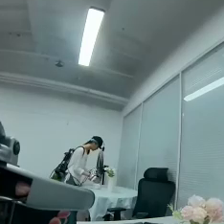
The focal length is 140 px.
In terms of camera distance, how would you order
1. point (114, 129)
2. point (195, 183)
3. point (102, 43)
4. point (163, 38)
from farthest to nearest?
point (114, 129), point (102, 43), point (163, 38), point (195, 183)

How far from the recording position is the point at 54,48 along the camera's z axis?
343.3cm

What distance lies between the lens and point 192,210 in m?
0.292

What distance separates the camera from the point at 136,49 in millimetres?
3161

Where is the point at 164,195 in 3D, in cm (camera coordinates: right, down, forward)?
(55.2, 88.5, 128.6)

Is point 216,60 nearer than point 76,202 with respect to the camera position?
No

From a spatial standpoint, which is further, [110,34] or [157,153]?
[110,34]

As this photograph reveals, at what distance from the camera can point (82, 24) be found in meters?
2.816

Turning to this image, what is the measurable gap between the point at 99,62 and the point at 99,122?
1.459m

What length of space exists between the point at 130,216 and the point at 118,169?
1.788 m

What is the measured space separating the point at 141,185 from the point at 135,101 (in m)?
1.922

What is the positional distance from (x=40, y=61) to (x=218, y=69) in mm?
3858

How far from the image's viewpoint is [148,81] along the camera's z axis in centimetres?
272.0

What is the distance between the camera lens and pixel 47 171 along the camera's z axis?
3.069 metres

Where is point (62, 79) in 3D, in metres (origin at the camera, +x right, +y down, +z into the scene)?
(-1.247, -0.830, 3.783)

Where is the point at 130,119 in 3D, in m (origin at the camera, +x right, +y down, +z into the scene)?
(0.413, 0.153, 3.248)

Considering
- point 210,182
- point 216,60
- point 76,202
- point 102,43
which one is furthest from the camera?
point 102,43

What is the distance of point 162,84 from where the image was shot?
7.099ft

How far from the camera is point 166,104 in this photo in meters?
1.946

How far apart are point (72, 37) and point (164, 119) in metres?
2.635

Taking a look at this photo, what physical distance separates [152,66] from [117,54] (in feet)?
3.329

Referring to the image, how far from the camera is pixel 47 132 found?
3.387 meters

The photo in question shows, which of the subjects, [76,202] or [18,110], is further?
[18,110]
